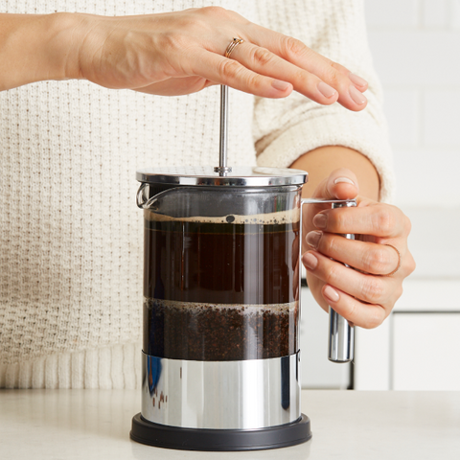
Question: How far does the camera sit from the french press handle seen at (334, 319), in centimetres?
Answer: 66.5 cm

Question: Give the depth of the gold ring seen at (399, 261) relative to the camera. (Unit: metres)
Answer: 0.714 m

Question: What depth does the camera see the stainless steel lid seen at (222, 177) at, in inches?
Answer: 22.6 in

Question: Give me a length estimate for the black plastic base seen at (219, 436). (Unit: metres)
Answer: 0.110 m

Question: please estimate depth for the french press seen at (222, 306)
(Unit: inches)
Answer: 23.0 in

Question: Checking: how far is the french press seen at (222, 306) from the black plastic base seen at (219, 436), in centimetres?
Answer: 7.9 cm

